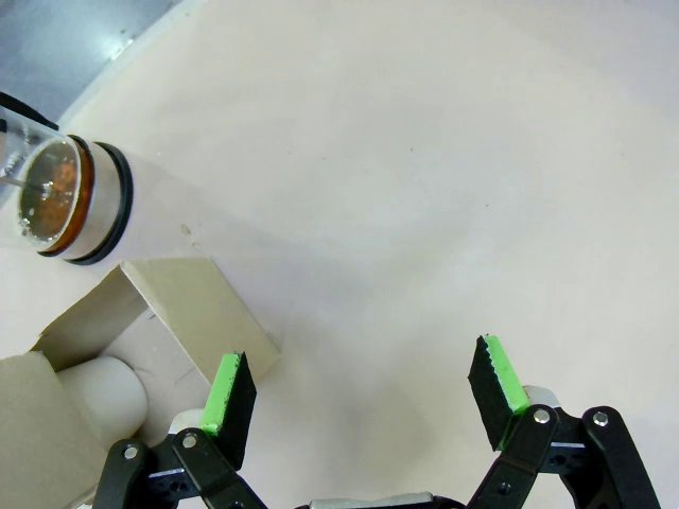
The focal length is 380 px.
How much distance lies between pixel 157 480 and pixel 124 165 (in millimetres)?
257

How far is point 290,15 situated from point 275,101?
0.079m

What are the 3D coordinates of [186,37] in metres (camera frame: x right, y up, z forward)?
(-0.129, 0.188, 0.270)

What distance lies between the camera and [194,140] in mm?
262

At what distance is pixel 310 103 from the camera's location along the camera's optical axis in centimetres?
25.0

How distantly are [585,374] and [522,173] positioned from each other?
0.463 ft

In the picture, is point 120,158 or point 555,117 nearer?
point 555,117

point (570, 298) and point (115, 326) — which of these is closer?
point (570, 298)

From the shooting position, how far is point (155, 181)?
266mm

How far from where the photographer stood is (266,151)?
0.253 metres

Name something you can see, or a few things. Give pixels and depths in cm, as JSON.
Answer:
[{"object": "white cup", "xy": [101, 398], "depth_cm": 21.4}, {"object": "drink", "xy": [48, 191], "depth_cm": 20.5}, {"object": "brown carrier", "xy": [160, 312], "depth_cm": 16.2}]

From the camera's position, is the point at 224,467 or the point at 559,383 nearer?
the point at 224,467

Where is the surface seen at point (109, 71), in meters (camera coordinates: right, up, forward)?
(-0.213, 0.175, 0.282)

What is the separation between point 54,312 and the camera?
278mm

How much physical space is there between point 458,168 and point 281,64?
0.147 m

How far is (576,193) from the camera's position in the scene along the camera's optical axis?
0.220 metres

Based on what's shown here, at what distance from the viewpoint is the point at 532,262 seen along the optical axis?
223 mm

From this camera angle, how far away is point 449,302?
0.754 feet
